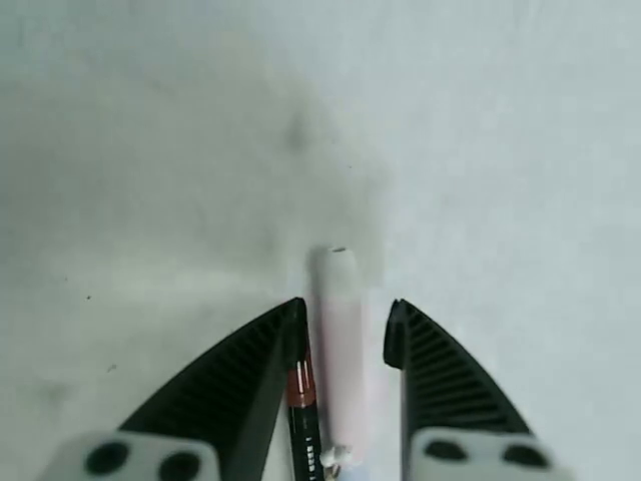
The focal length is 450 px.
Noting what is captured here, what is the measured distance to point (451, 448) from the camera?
7.6 cm

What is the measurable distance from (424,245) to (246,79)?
0.07 m

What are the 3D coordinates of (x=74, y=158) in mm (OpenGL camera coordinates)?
(-74, 24, -131)

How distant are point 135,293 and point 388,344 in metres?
0.08

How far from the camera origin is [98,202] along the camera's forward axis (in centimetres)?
13.5

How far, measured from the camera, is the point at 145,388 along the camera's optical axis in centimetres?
15.4

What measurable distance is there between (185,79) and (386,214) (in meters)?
0.07

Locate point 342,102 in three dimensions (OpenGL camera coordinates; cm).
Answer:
(0.3, 3.9, -12.8)

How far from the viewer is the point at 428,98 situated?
129 mm

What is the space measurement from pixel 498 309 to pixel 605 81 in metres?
0.07

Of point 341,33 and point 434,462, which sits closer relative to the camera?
point 434,462

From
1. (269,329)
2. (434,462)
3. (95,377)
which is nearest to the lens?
(434,462)

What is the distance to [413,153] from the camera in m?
0.13

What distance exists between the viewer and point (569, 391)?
160 mm

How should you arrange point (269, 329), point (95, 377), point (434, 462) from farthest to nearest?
point (95, 377) > point (269, 329) > point (434, 462)

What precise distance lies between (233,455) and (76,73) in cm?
10.8

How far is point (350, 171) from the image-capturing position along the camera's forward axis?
0.440ft

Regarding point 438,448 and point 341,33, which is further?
point 341,33

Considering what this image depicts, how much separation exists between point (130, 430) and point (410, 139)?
0.10m

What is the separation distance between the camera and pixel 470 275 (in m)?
0.15

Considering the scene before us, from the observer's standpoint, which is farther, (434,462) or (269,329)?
(269,329)

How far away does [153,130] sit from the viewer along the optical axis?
0.13 m

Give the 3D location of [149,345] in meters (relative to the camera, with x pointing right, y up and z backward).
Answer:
(-0.059, -0.034, -0.149)
